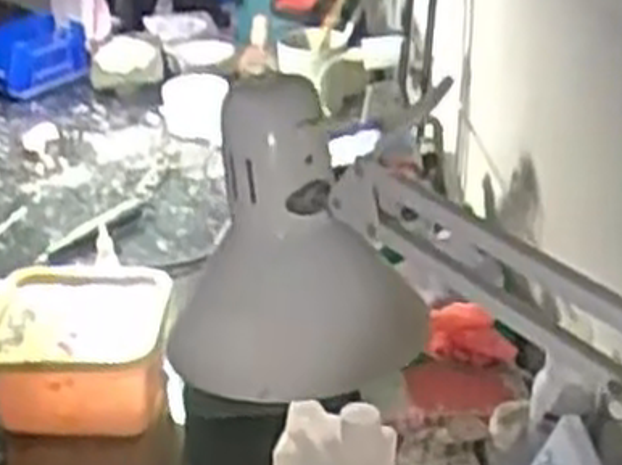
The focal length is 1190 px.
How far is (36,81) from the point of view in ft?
5.697

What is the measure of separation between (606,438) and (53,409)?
48.4cm

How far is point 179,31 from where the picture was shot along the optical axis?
6.319 feet

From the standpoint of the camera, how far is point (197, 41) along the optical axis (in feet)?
6.012

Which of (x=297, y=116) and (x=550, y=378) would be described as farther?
(x=550, y=378)

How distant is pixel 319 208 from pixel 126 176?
89.0cm

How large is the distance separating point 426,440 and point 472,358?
0.083m

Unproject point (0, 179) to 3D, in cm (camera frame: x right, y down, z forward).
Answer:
(-40.0, -7.0, 151.3)

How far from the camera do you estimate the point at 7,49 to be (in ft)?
5.738

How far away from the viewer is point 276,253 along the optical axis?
0.673 m

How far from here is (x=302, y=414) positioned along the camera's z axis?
3.066ft

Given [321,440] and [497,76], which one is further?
[497,76]

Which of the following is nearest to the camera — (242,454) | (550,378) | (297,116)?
(297,116)

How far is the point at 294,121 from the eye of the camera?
658 mm

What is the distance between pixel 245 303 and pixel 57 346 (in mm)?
458

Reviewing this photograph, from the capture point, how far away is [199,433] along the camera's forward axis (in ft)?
3.706

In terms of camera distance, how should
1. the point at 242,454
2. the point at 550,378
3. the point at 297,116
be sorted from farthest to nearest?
the point at 242,454, the point at 550,378, the point at 297,116

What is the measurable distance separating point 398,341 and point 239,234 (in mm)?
108

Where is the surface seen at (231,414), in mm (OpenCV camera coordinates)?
(-75, 172, 1112)

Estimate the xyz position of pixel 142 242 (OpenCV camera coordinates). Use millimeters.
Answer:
(-199, 11, 1402)

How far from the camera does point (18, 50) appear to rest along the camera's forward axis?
5.720 feet

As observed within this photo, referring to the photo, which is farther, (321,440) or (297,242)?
(321,440)
